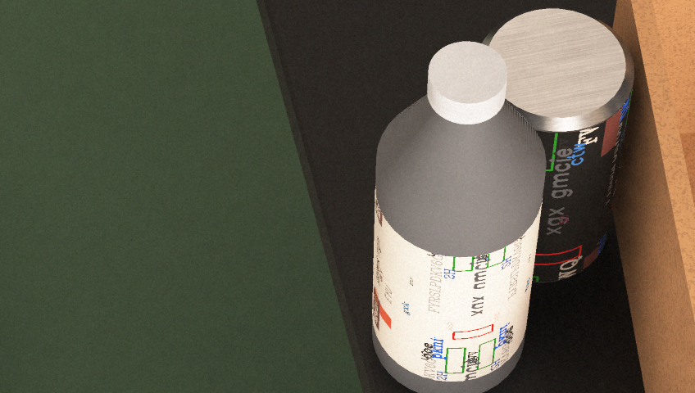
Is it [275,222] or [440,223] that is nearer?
[440,223]

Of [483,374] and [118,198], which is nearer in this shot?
[483,374]

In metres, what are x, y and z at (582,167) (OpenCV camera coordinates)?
(0.098, -0.012, 0.969)

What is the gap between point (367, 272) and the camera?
104.6 centimetres

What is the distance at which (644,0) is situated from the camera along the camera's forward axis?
3.223ft

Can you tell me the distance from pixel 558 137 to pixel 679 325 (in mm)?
92

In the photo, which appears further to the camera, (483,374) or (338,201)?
(338,201)

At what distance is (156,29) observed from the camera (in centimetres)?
192.3

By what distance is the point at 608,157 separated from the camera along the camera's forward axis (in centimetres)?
97.7

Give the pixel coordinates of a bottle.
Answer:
(456,228)

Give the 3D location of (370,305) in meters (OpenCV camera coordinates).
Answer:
(0.010, 0.049, 1.035)

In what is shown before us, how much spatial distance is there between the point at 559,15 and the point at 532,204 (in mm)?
103

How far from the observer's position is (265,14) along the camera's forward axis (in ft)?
3.747

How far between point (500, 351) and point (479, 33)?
0.201 metres

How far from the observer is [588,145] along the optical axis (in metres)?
0.957

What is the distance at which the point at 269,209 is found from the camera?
181.9 cm

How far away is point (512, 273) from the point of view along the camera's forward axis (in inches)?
37.03

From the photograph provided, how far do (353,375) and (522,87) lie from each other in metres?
0.803
